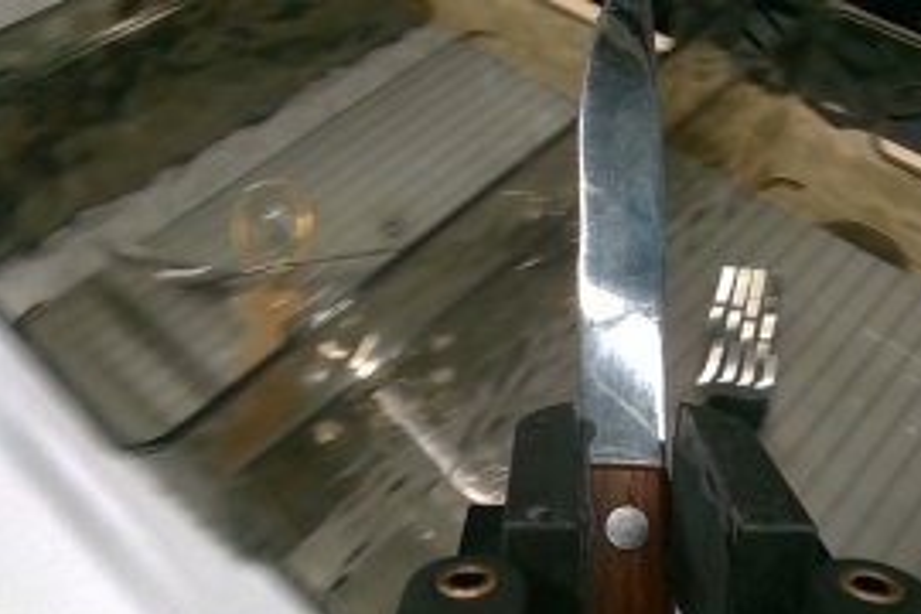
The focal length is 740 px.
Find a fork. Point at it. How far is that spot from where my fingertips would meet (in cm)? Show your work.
Where the fingertips would meet: at (611, 452), depth ≈ 11.2 cm
Fork: at (741, 366), depth ≈ 25.9 cm
Ahead = object depth − fingertip depth = 25.9 − 11.2 = 14.7 cm
Right of the fingertips ≈ 5.7 cm
Down from the fingertips ≈ -2.1 cm
Total distance = √(ahead² + right² + down²) = √(14.7² + 5.7² + (-2.1)²) = 15.9 cm
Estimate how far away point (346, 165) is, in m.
0.324
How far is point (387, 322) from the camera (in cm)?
19.9
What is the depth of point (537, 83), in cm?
35.4
